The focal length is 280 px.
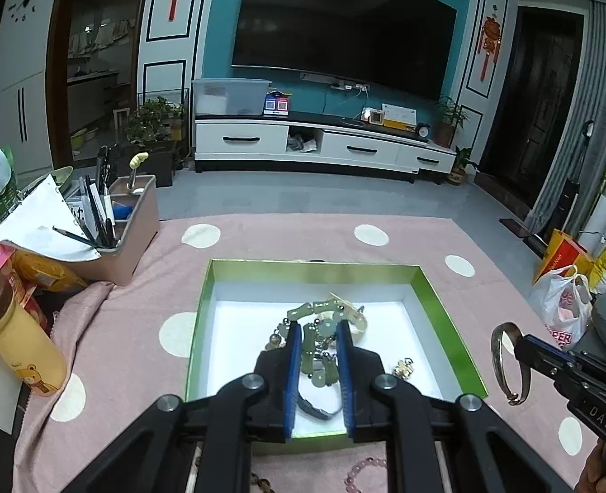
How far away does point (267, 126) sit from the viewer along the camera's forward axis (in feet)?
5.377

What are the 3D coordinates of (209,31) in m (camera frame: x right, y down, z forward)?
(-0.664, -1.475, 1.405)

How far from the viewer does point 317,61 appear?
1657 mm

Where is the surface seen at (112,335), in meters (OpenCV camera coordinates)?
(-0.244, 0.109, 0.280)

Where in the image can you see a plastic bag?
(564, 301)

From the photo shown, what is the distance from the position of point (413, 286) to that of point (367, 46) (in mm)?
2007

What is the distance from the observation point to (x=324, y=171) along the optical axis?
6.437 ft

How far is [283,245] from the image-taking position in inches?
18.83

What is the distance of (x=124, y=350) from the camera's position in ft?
0.880

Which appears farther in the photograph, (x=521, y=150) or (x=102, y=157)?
(x=521, y=150)

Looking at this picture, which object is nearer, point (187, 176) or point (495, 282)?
point (495, 282)

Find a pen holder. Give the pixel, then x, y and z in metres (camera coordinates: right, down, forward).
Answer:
(123, 238), at (-0.251, -0.014, 0.330)

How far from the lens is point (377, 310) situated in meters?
0.376

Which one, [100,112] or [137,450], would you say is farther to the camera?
[100,112]

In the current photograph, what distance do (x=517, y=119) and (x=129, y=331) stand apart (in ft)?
11.383

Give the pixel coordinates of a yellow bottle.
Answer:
(19, 347)

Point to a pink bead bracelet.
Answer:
[365,478]

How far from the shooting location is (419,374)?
0.294 metres

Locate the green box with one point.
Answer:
[444, 319]

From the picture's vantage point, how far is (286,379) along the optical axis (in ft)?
0.251

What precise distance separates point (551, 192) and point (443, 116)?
1.146 m

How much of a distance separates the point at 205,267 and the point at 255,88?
148.3cm

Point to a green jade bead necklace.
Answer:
[318,333]
